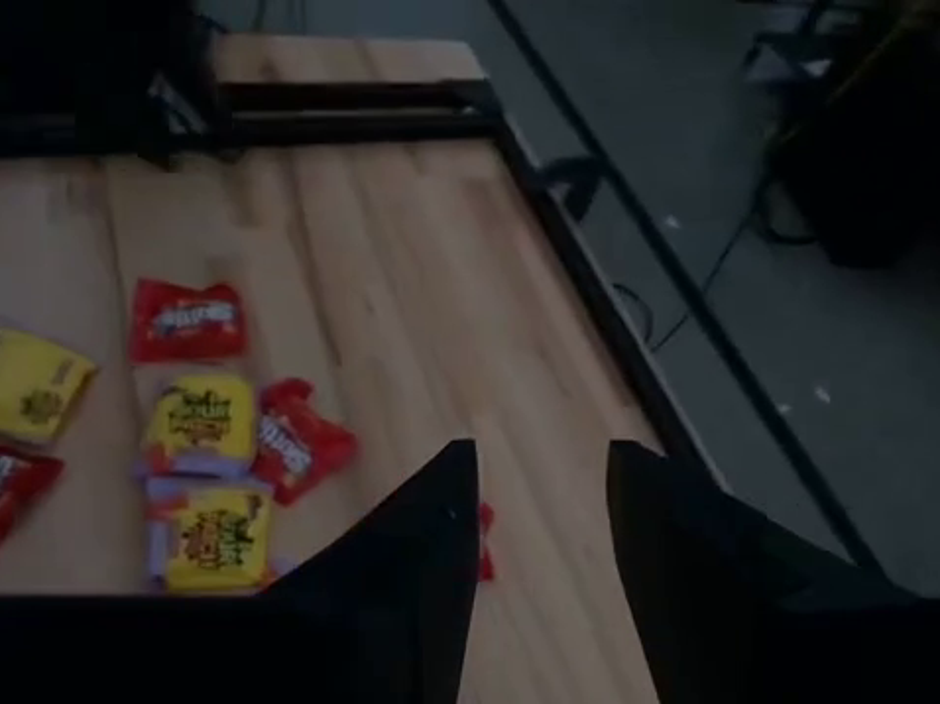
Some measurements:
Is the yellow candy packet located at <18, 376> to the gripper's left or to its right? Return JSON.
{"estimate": "left"}

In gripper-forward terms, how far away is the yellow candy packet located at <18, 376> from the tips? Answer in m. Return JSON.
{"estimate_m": 0.291}

